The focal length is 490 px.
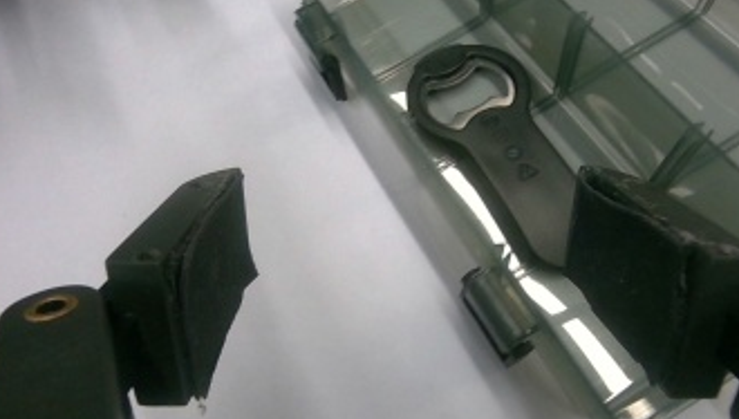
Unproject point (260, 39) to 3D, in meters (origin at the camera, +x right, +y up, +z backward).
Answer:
(-0.050, 0.079, -0.226)

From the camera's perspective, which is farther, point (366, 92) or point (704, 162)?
point (366, 92)

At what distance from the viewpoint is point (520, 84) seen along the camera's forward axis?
7.15 inches

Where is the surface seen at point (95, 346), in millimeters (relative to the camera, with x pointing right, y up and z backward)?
(-35, -17, -62)

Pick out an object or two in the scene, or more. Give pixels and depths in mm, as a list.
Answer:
- bottle opener [493,149]: 171 mm

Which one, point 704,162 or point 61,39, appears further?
point 61,39

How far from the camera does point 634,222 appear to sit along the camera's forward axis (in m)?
0.082

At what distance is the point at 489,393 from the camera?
0.490ft

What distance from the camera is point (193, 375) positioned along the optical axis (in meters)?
0.075

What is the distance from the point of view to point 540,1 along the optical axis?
0.169 m

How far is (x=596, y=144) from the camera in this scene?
0.171 meters

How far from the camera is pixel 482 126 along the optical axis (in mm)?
176

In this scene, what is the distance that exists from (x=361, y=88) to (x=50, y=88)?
0.550ft

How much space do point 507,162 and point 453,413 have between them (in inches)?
3.31

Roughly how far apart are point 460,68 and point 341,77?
47 millimetres

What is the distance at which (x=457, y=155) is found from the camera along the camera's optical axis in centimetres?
17.8

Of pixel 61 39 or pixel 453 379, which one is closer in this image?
pixel 453 379

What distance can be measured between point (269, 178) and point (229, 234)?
0.350 feet
